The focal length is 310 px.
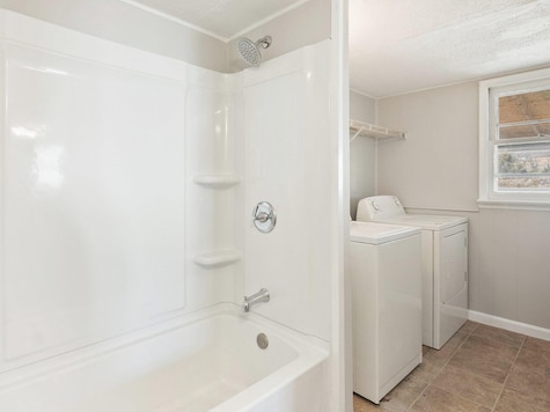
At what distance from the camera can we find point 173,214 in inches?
67.3

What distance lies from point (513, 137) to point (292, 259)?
2.43 m

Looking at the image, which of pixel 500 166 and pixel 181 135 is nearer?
pixel 181 135

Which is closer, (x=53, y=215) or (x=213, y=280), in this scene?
(x=53, y=215)

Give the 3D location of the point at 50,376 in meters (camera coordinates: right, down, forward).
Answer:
(-0.97, 0.73, 1.28)

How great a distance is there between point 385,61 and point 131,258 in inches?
90.6

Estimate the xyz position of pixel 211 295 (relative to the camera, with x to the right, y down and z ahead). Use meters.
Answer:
(-0.40, 0.55, 1.91)

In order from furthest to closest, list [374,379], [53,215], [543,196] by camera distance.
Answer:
[543,196], [374,379], [53,215]

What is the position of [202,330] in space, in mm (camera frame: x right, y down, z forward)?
(-440, 733, 1829)

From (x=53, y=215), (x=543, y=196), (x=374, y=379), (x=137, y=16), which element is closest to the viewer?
(x=53, y=215)

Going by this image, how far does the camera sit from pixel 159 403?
1601 mm

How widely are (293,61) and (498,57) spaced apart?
1766mm

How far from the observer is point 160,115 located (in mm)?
1614

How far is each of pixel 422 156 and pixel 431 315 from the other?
1.51m

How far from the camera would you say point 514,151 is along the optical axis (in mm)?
2852

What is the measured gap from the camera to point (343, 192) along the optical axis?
5.03 feet

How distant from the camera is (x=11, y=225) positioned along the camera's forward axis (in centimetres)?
118

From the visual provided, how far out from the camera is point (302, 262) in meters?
1.64

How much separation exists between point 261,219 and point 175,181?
0.53 metres

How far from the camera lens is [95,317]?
56.2 inches

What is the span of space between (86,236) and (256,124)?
1.07 metres

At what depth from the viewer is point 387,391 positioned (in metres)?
1.99
